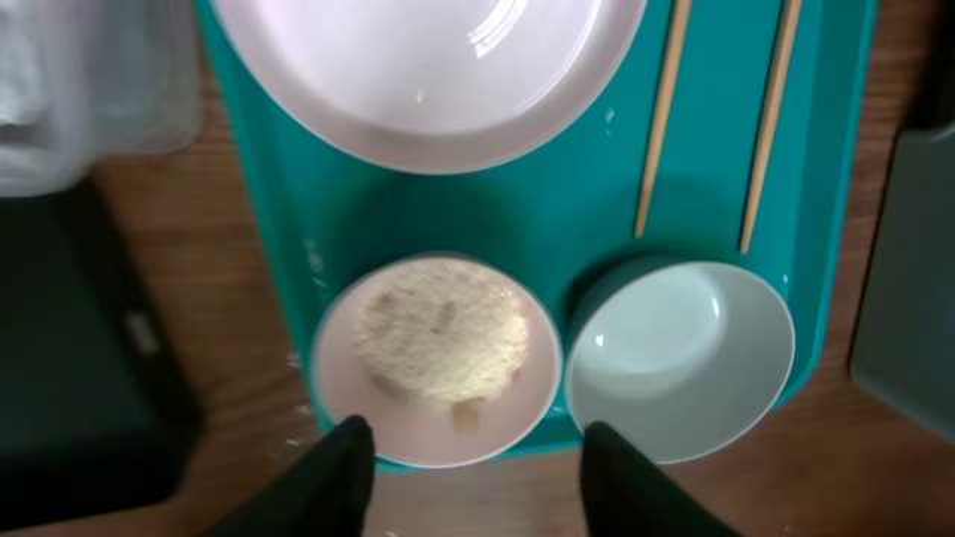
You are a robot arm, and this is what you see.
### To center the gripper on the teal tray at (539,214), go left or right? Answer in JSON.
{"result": "right"}

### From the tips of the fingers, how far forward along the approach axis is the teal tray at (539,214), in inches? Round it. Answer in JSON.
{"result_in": 7}

